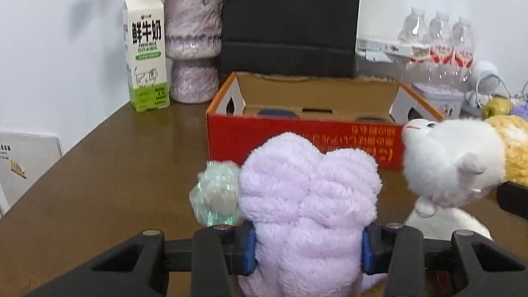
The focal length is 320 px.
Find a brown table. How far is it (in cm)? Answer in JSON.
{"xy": [107, 173], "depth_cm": 36.7}
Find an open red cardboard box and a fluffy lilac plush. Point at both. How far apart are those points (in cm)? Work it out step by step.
Open red cardboard box: at (306, 121), depth: about 39.3 cm
Fluffy lilac plush: at (308, 204), depth: about 11.5 cm
Offset in the image plane: about 3.9 cm
Depth offset = 39.3 - 11.5 = 27.8 cm
Distance = sqrt(offset in the image plane^2 + depth offset^2) = sqrt(3.9^2 + 27.8^2) = 28.1 cm
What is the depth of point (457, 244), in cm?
8.8
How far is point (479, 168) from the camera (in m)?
0.158
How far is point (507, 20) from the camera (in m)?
0.686
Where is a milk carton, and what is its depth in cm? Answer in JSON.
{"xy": [146, 52], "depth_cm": 54.0}
